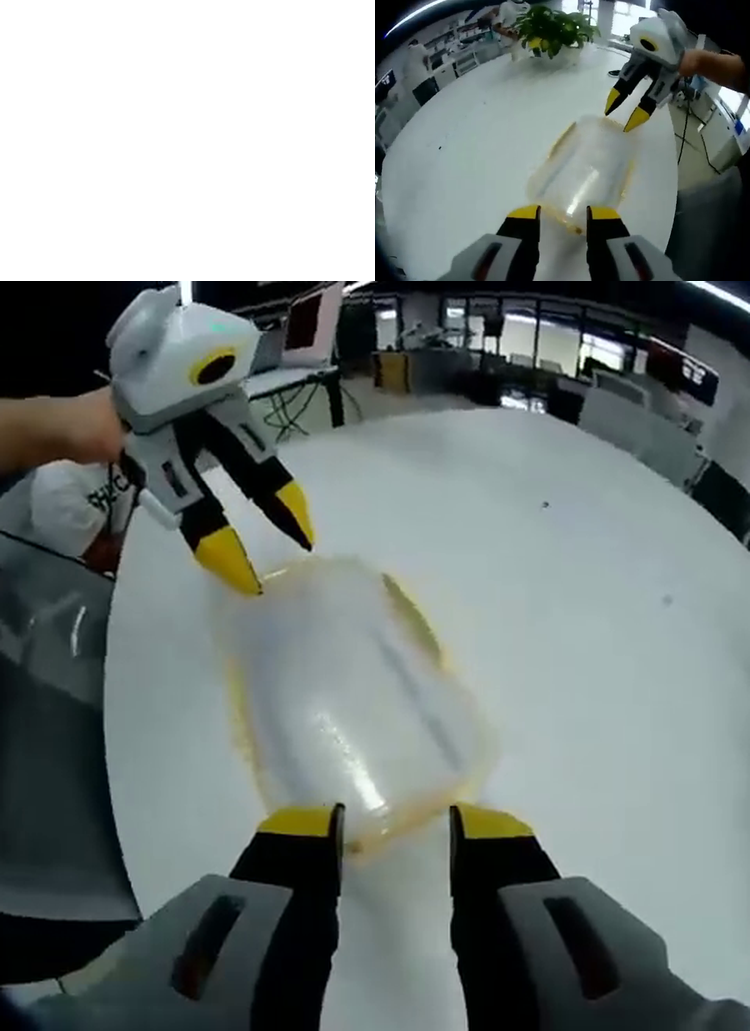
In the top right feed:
From where the picture was taken, the potted plant seen at (550, 31) is about 402 mm away.
The distance from the potted plant seen at (550, 31) to the round white table seen at (472, 146) is 506 mm.
The distance from the camera to the surface at (651, 59) is 145 mm.
The distance between the lens and the round white table seen at (472, 146) is 267 mm.
In terms of distance to the camera, between the surface at (576, 250) and the surface at (536, 177) the larger belongs to the surface at (536, 177).
The camera is separated from the surface at (608, 103) by 212 mm.
Comparing how far the surface at (651, 153) and the surface at (648, 211) are from the camera, the nearer is the surface at (648, 211).
